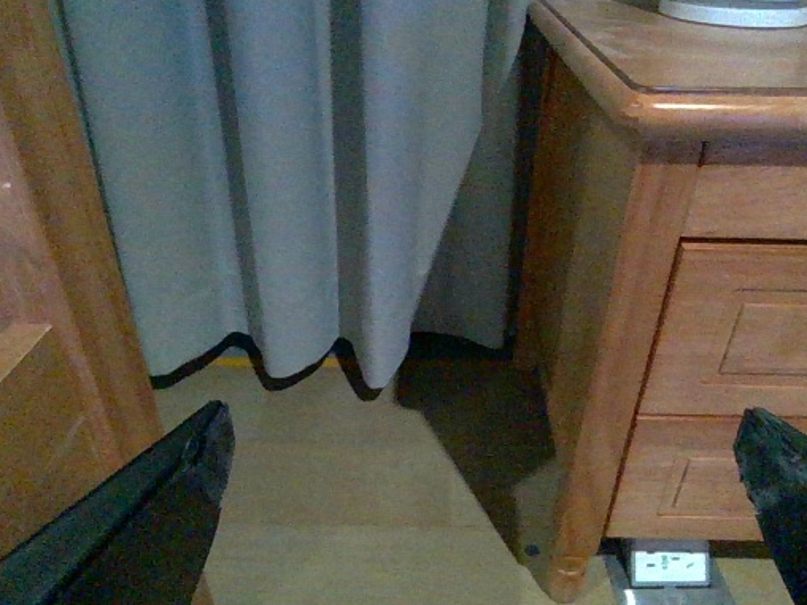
To be in line with the drawer @ <804, 331>, the fingertips should slide twenty-five centimetres right.
The gripper's remaining advance to be level with the drawer @ <804, 331> is twenty-eight centimetres.
